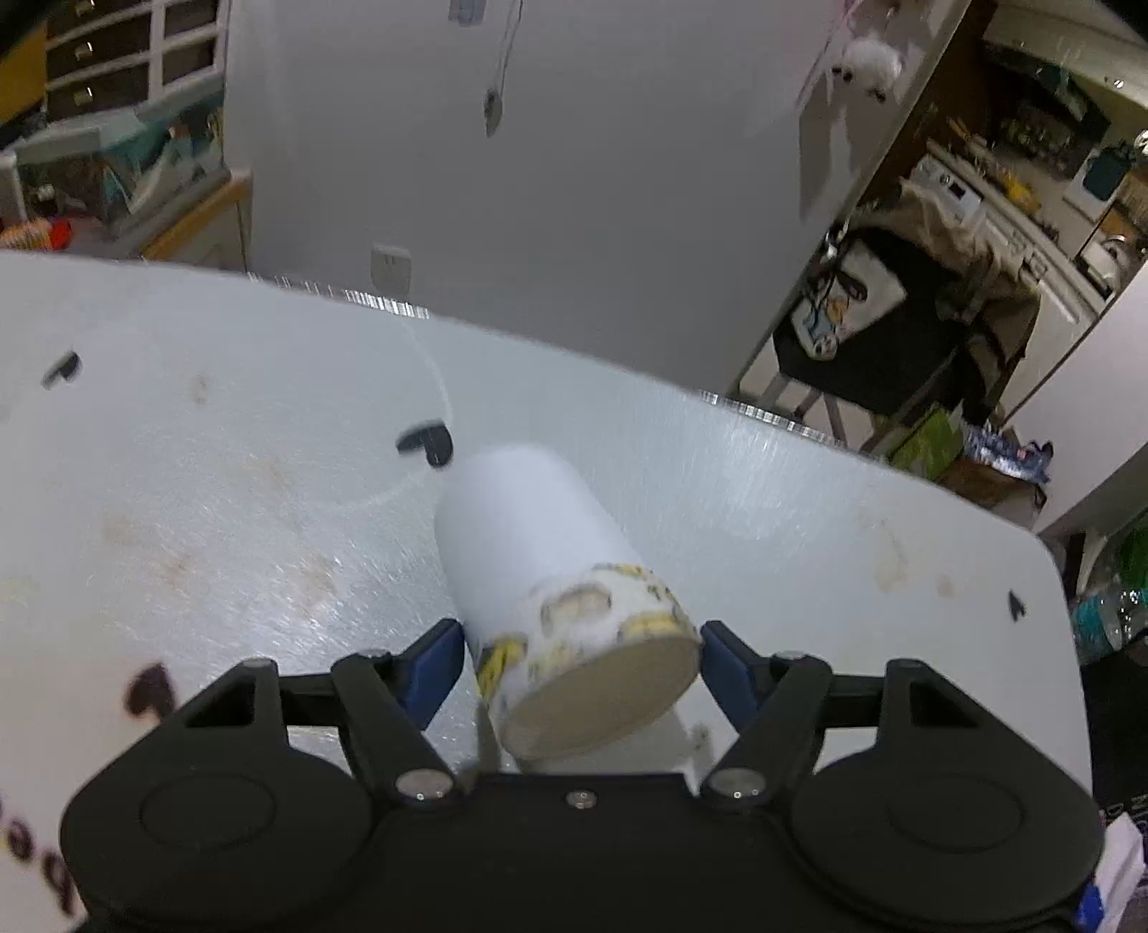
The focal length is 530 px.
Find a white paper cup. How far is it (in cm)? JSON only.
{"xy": [583, 646], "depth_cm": 10.8}
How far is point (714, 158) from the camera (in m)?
0.686
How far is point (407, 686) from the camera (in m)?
0.098
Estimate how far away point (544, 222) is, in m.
0.826
